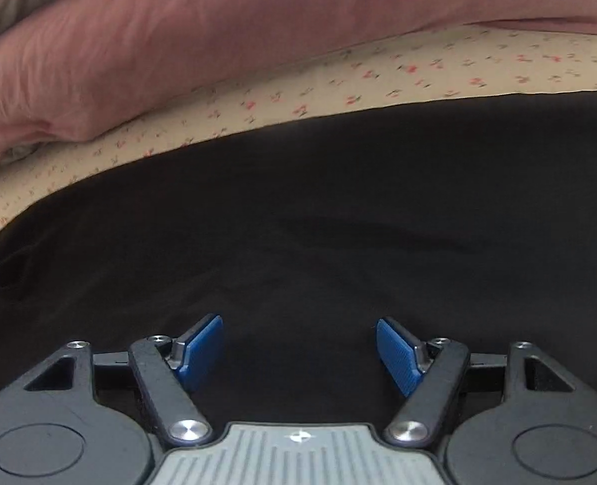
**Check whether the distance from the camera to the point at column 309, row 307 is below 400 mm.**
Yes

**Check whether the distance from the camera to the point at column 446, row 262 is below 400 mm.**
Yes

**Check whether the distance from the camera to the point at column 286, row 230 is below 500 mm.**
Yes

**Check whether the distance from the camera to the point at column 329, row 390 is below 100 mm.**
No

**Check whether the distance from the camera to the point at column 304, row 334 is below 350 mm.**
Yes

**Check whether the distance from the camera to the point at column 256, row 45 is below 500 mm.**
Yes

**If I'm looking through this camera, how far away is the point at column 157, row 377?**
Looks like 74 mm.

